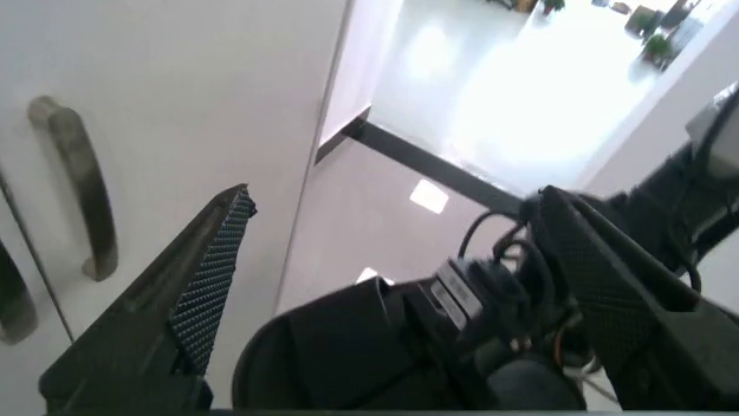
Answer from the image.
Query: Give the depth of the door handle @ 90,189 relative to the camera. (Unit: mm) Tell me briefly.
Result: I'd estimate 144 millimetres.
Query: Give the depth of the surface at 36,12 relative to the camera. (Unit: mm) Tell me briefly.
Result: I'd estimate 116 millimetres.
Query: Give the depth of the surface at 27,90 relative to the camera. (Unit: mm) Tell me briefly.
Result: I'd estimate 123 millimetres.
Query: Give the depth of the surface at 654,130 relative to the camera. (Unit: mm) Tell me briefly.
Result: I'd estimate 1028 millimetres.
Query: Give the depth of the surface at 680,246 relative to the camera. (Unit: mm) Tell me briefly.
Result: I'd estimate 271 millimetres.
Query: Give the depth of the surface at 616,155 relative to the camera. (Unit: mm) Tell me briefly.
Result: I'd estimate 1107 millimetres.
